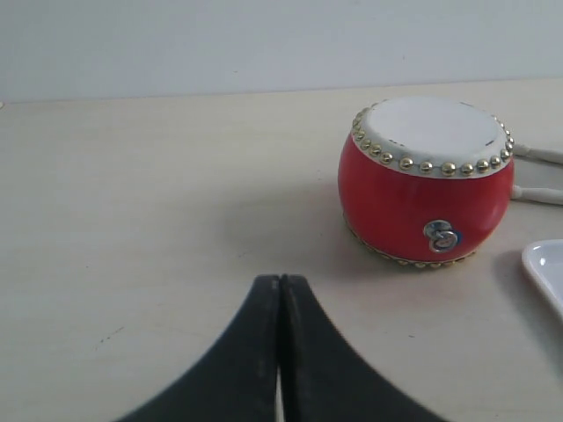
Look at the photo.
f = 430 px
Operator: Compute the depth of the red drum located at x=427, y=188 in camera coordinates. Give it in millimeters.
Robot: 299 millimeters.
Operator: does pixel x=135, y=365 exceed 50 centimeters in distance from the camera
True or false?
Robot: False.
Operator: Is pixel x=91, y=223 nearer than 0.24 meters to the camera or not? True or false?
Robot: False.
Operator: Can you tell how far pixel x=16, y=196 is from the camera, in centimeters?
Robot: 43.9 centimeters.
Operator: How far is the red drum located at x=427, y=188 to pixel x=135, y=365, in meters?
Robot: 0.228 meters.
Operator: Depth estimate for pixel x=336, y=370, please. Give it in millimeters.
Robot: 73 millimeters.
